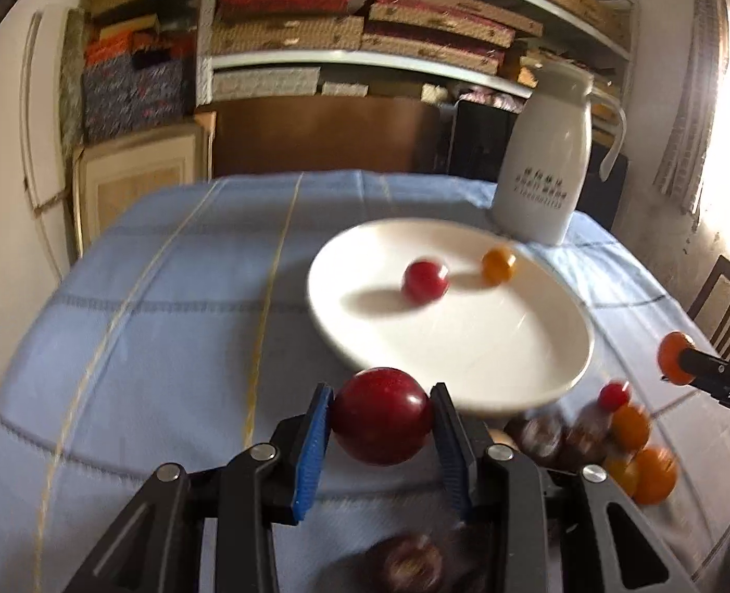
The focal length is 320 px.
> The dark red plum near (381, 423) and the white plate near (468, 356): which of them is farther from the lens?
white plate
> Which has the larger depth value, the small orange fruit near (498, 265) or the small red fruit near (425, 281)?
small orange fruit
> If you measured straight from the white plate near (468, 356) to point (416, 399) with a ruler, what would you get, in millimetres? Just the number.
147
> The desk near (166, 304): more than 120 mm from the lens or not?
yes
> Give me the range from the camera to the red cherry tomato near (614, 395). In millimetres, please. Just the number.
196
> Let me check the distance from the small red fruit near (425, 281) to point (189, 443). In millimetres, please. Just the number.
219
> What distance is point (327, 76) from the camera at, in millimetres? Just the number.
990
